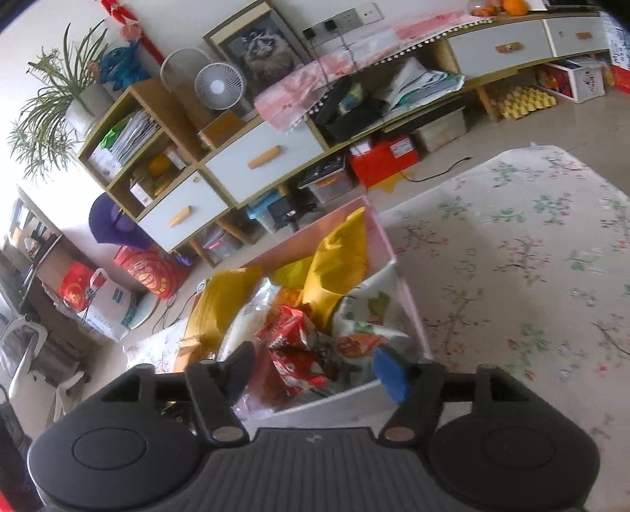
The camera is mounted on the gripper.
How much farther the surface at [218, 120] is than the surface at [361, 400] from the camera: 63.4 cm.
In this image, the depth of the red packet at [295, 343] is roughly 18.8 cm.
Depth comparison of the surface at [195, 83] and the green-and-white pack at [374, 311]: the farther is the surface at [195, 83].
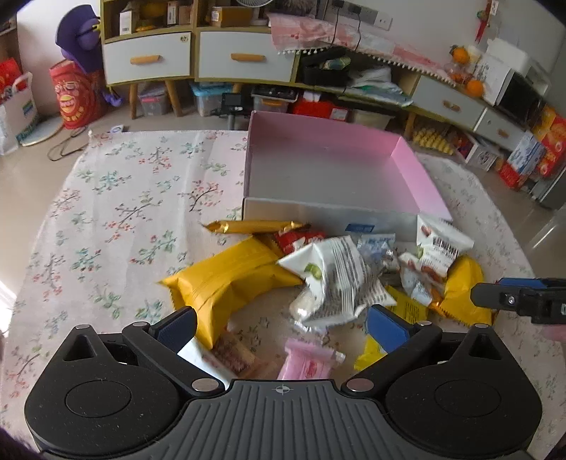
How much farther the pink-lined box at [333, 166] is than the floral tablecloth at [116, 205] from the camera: 9.4 cm.
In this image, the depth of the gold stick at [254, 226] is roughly 23.0 cm.
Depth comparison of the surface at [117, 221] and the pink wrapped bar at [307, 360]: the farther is the surface at [117, 221].
